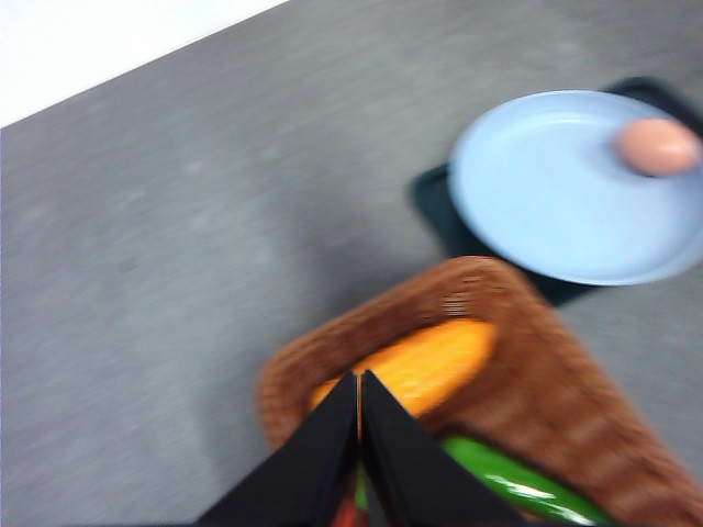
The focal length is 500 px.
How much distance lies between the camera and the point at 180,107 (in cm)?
58.9

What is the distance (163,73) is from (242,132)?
0.547 feet

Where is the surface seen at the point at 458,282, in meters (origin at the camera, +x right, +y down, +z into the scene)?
(0.067, 0.014, 0.359)

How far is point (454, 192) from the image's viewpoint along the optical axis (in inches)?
18.25

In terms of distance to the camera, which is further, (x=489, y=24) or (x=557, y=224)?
(x=489, y=24)

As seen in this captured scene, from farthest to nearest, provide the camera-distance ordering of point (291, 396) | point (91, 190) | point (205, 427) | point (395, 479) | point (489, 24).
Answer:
1. point (489, 24)
2. point (91, 190)
3. point (205, 427)
4. point (291, 396)
5. point (395, 479)

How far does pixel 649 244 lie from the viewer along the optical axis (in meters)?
0.41

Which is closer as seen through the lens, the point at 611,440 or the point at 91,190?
the point at 611,440

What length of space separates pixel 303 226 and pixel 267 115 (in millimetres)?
163

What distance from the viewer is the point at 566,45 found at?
54.4 centimetres

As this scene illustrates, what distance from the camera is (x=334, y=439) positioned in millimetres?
92

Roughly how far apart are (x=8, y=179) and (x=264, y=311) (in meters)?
0.37

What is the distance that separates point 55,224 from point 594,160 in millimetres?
540

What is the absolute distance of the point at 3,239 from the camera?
0.52m

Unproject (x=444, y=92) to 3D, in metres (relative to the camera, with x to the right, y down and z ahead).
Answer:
(0.084, -0.182, 0.535)

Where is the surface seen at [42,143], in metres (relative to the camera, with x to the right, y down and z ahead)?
(-0.383, -0.142, 0.593)

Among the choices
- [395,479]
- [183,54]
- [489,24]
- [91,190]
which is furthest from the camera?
[183,54]

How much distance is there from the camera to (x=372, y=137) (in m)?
0.52

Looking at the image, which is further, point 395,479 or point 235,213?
point 235,213

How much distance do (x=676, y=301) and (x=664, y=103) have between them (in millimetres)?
210

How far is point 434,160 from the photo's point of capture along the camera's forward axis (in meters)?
0.49

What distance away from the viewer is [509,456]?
0.34 meters

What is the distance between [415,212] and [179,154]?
0.28m
